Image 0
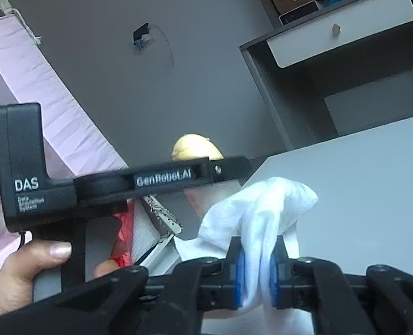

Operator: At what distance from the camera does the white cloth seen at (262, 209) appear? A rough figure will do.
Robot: 13 cm
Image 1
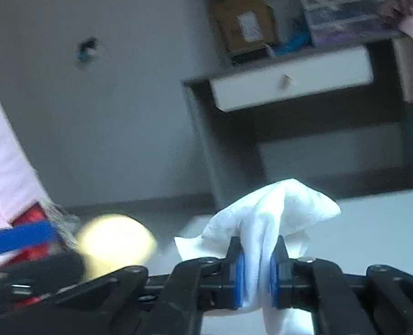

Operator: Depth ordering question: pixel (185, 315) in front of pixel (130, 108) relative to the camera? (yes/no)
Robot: yes
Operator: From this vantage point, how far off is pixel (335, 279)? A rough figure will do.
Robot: 8 cm
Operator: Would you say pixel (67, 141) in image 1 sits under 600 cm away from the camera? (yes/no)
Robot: yes
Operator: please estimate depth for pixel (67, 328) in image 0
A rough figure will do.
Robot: 6 cm
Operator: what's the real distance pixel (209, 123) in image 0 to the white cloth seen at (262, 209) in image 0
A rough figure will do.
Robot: 213 cm
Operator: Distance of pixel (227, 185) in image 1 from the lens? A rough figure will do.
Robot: 149 cm
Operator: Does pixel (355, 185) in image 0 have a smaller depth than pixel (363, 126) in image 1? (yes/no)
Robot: yes
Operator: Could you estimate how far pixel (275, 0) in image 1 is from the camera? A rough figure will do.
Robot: 148 cm
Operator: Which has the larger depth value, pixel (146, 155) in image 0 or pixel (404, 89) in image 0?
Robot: pixel (146, 155) in image 0
